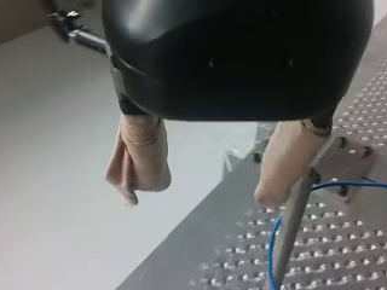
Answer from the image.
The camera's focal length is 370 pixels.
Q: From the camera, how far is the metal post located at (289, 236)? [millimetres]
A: 231 mm from the camera.
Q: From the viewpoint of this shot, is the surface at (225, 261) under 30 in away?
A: Yes.
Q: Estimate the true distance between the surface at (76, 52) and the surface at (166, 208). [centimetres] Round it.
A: My estimate is 134 cm.
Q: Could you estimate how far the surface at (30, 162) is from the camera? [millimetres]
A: 1448 mm or so.
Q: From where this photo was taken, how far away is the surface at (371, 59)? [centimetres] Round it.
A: I'd estimate 64 cm.
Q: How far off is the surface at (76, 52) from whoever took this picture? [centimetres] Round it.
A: 219 cm.
